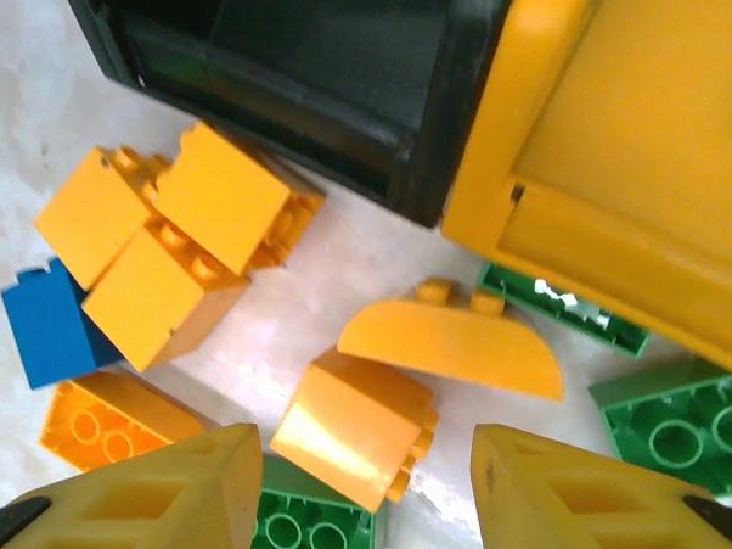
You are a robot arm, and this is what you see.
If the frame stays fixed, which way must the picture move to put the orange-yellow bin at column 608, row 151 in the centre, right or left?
Left.

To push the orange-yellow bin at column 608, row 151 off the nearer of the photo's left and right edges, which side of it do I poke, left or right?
Left.

